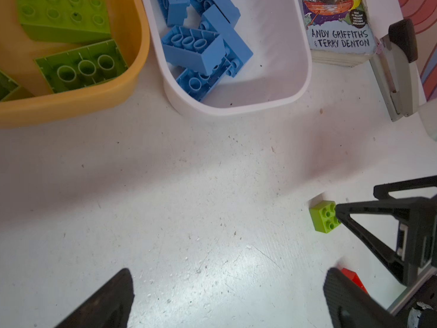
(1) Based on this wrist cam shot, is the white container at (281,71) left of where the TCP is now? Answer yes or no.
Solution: No.
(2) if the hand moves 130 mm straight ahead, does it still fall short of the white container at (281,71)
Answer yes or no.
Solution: Yes.
